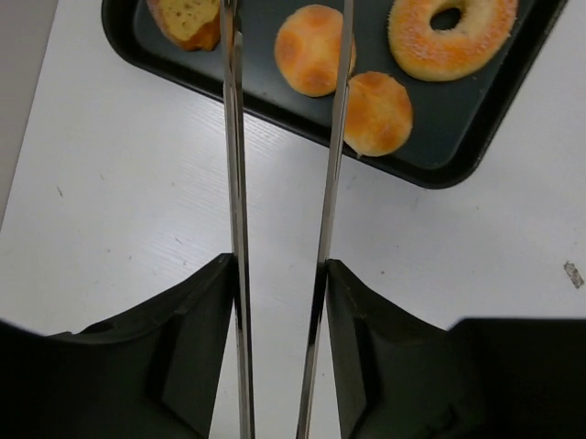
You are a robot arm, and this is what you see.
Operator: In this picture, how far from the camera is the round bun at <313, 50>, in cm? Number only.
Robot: 27.5
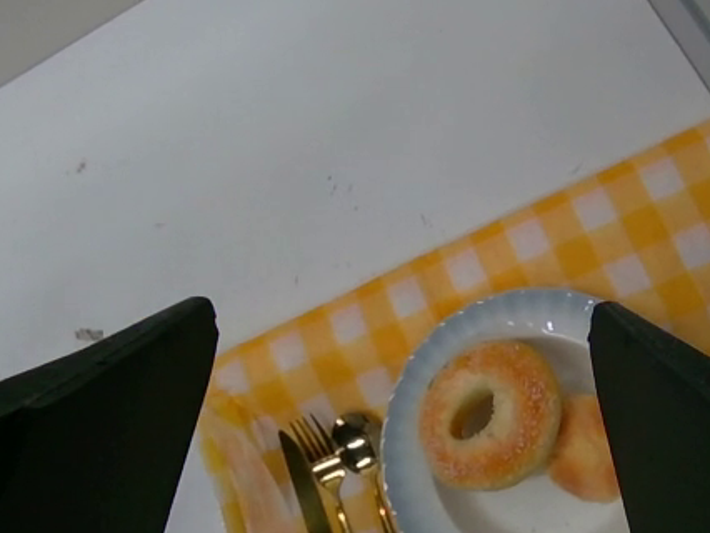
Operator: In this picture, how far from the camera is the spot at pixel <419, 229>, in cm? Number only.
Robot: 51.2
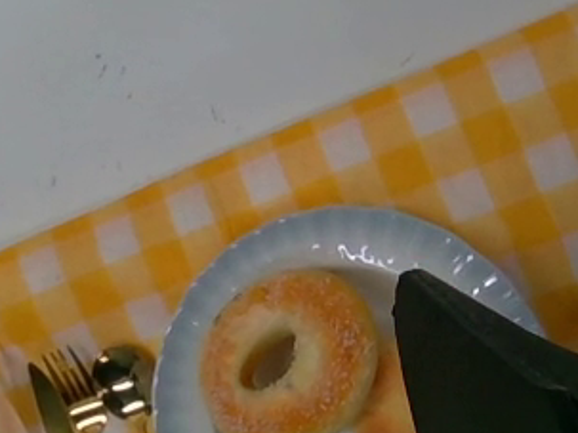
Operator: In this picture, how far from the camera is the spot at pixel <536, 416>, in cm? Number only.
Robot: 8.7
